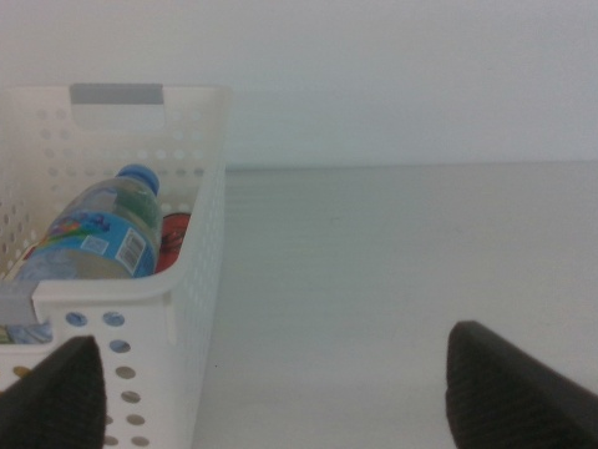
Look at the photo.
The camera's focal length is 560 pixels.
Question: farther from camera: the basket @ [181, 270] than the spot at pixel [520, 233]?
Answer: no

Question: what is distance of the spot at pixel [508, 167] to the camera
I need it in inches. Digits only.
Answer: 26

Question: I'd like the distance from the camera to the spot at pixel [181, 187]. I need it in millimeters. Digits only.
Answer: 488

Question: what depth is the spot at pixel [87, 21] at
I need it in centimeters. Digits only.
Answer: 56

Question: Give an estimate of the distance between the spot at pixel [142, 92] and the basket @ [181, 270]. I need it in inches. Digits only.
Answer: 10

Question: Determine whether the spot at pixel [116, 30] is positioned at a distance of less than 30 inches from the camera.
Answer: yes

